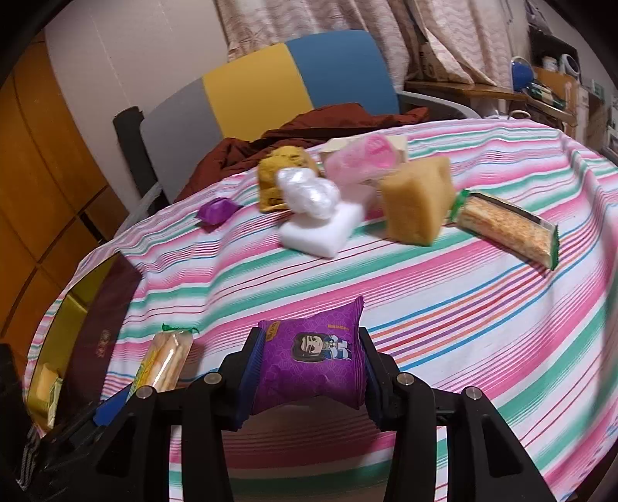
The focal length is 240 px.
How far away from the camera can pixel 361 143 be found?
17.4 cm

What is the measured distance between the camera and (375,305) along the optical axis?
0.149 meters

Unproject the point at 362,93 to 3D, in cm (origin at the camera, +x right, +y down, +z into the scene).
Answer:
(22.6, -72.3, 75.7)

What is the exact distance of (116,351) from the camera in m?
0.199

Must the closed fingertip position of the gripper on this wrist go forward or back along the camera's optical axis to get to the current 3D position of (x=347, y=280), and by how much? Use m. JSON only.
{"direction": "forward", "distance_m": 0.042}

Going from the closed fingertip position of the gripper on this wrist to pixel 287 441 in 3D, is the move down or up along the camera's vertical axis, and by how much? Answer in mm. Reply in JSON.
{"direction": "down", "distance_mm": 57}

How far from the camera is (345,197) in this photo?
204 millimetres

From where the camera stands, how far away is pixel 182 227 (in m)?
0.340

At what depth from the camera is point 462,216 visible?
0.166 m

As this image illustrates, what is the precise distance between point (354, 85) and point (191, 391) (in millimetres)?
1061

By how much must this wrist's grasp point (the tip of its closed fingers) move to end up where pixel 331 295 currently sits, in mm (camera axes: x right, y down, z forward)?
(16, -18, 36)

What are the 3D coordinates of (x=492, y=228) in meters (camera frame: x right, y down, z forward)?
(0.149, -0.034, 0.146)

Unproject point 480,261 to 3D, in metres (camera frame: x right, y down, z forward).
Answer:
(0.130, -0.006, 0.144)

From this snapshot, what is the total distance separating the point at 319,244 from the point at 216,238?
165 mm

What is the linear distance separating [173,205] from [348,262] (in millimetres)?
451

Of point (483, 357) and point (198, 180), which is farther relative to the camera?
point (198, 180)

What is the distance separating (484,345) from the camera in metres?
0.104

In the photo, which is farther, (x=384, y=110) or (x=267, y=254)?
(x=384, y=110)

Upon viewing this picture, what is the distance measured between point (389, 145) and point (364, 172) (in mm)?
34

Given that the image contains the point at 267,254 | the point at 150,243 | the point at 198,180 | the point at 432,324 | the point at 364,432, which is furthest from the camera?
the point at 198,180

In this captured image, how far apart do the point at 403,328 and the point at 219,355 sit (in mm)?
127

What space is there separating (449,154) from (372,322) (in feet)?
0.941

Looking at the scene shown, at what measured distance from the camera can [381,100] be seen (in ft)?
2.544

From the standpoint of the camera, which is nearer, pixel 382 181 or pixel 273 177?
pixel 382 181

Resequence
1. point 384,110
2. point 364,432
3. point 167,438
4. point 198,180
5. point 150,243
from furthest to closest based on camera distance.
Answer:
point 384,110
point 198,180
point 150,243
point 364,432
point 167,438

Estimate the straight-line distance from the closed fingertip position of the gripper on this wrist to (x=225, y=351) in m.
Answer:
0.070

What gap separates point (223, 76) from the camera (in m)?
0.683
